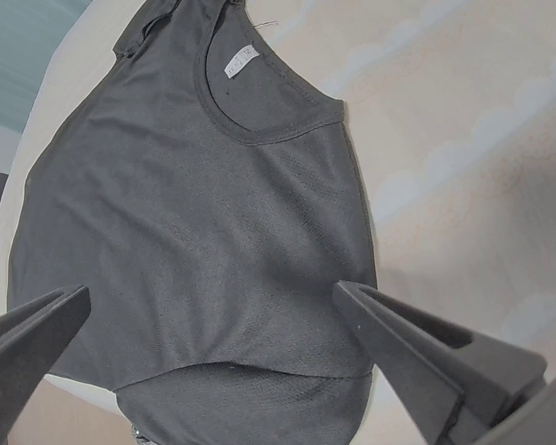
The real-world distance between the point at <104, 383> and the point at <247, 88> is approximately 27.0cm.
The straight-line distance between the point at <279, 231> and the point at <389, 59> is 11.8cm.
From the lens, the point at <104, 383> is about 18.7cm away.
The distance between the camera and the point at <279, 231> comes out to 15.0cm.
